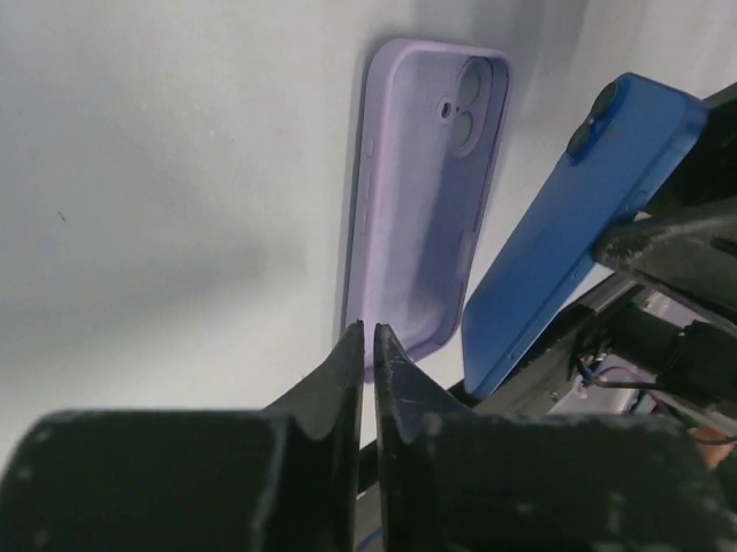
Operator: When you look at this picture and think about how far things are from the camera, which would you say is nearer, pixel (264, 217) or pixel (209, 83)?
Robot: Should be pixel (209, 83).
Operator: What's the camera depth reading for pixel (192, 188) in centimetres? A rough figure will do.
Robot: Estimated at 13 cm.
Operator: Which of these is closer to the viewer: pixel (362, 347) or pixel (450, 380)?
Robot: It looks like pixel (362, 347) is nearer.
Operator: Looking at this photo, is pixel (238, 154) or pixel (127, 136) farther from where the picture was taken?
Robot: Pixel (238, 154) lies farther out.
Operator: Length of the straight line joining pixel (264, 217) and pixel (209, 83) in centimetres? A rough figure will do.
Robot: ~4 cm
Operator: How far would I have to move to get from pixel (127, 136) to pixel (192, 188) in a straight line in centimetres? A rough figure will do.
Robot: That's roughly 2 cm.
